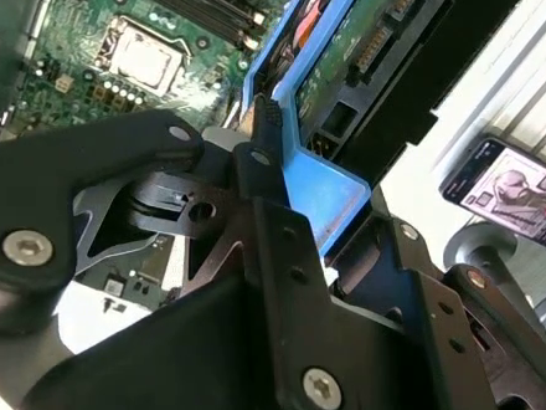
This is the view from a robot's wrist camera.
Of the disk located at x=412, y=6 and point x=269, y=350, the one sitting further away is the disk located at x=412, y=6.
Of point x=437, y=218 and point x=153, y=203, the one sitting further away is point x=437, y=218.
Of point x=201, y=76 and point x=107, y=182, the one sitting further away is point x=201, y=76.
